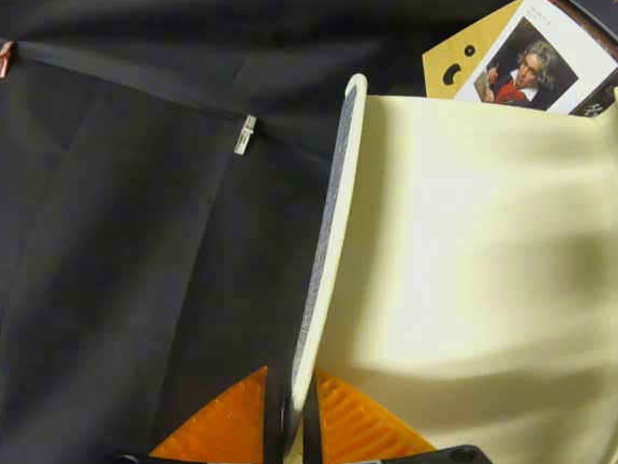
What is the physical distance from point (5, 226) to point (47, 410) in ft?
1.424

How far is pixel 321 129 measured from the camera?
0.816 meters

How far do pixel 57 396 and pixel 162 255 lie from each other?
41.6cm

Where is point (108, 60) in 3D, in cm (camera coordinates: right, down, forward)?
(-47.0, -46.5, 64.0)

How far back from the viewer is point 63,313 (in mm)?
538

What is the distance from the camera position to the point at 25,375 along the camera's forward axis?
0.459m

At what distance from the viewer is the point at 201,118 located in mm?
766

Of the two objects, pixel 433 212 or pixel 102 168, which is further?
pixel 102 168

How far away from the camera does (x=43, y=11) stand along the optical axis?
18.23 inches

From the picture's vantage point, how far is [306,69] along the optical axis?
0.692 meters

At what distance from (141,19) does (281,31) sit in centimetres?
30.9

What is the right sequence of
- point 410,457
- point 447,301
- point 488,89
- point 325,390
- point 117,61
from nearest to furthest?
point 410,457
point 325,390
point 447,301
point 488,89
point 117,61

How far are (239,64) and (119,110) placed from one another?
29.7 cm

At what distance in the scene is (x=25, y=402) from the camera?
0.440 metres

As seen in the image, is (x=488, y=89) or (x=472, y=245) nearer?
(x=472, y=245)

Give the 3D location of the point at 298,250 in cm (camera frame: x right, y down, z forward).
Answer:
(-2.3, 5.0, 81.1)

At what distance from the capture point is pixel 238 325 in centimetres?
71.1

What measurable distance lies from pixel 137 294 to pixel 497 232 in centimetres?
64.3

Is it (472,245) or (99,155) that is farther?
(99,155)

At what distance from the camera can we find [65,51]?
0.585 metres

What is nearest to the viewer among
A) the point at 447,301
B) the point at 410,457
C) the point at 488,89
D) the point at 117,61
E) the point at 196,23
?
the point at 410,457

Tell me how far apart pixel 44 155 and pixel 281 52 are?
1.855 ft

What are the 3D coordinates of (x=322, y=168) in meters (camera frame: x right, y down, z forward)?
(0.034, -0.183, 0.866)
